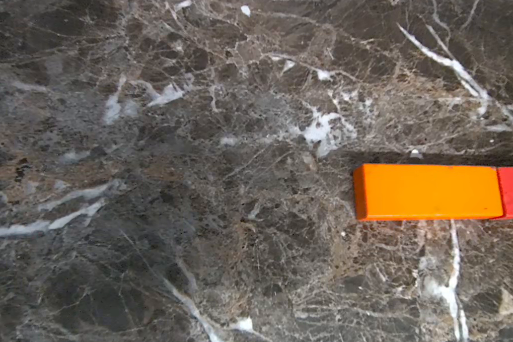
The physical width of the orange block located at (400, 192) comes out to 30 millimeters.
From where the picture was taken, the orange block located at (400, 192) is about 192 millimeters away.
